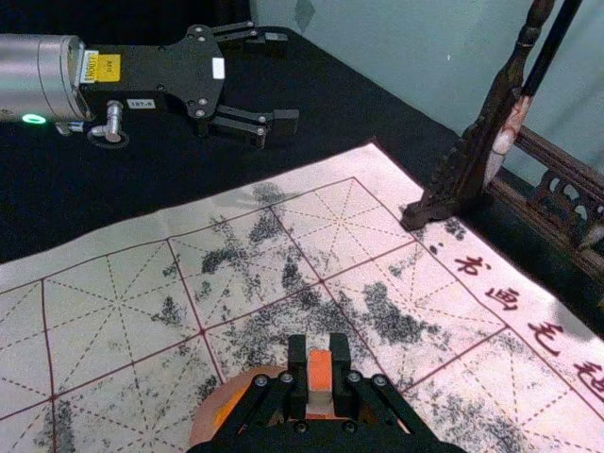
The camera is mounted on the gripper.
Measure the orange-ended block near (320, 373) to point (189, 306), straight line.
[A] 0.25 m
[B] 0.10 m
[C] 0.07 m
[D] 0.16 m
[D] 0.16 m

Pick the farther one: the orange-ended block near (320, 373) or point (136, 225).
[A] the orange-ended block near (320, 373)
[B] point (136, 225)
[B] point (136, 225)

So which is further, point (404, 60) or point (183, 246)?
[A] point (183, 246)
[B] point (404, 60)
[B] point (404, 60)

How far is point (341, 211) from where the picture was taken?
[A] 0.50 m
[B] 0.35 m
[B] 0.35 m

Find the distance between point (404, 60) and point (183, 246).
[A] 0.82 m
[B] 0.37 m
[B] 0.37 m

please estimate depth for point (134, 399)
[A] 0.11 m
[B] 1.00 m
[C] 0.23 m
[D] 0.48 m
[C] 0.23 m

